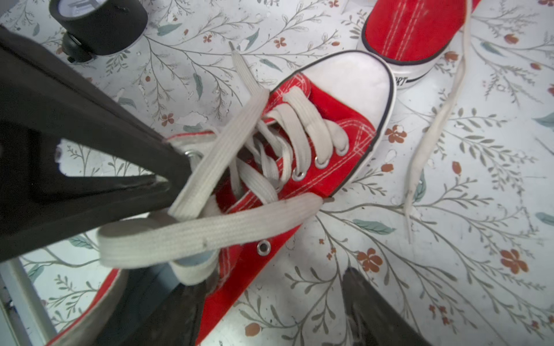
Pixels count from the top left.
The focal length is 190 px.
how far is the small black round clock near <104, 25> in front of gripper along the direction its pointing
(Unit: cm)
19.4
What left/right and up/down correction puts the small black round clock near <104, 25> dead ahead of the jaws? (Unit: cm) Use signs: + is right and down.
[-19.1, -12.5]
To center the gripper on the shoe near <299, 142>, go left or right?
right
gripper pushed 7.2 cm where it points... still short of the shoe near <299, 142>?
No.
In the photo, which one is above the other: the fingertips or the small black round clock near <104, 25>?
The small black round clock near <104, 25>.
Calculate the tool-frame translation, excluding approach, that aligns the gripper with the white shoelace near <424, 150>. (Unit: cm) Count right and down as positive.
[+11.6, -3.2]
